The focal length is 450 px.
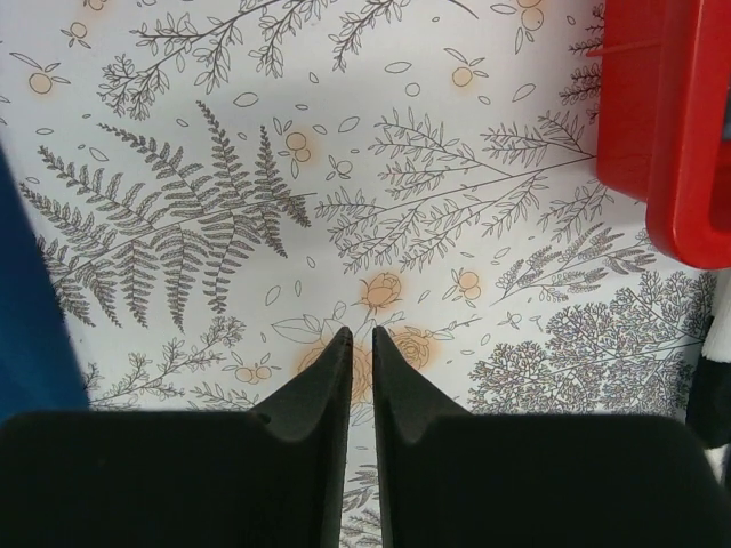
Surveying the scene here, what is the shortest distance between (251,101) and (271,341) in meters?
0.118

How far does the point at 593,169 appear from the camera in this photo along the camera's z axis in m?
0.216

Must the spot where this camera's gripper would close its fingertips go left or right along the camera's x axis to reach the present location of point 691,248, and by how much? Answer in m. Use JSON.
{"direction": "right", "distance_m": 0.110}

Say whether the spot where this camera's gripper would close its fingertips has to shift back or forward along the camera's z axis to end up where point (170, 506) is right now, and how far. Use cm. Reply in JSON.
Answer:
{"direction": "back", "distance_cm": 11.6}

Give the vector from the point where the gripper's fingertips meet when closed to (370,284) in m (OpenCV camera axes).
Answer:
(0.004, -0.016, 0.079)

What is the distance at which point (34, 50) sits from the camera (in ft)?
0.586

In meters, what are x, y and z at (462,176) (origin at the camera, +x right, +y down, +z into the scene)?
(0.045, -0.049, 0.212)

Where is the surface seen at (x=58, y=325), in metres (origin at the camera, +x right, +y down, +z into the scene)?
(-0.152, 0.023, 0.220)

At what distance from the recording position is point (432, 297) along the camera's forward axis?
0.767 feet

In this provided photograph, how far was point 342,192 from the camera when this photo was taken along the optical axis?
21.0 centimetres

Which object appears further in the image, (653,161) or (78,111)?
(78,111)

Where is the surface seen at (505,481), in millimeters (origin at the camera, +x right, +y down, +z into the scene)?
(11, 16, 36)

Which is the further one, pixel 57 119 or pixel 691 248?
pixel 57 119

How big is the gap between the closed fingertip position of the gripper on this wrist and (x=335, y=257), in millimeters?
79

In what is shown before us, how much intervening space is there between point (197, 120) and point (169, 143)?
1.6 centimetres

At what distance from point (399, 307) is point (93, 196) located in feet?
0.504

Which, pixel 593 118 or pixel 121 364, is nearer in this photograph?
pixel 593 118

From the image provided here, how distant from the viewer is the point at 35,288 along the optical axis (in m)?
0.210

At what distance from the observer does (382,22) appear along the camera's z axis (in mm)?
185

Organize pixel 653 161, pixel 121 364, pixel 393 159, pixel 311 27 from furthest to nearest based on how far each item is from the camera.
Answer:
pixel 121 364, pixel 393 159, pixel 311 27, pixel 653 161

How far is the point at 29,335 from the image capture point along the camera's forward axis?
0.701 feet

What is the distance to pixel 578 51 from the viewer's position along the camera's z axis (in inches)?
7.71

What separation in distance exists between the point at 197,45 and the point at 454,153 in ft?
0.391

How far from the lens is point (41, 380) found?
0.222 metres

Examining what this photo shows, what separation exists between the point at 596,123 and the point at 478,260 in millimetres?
84

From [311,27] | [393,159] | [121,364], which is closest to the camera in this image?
[311,27]

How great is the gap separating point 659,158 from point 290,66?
0.144m
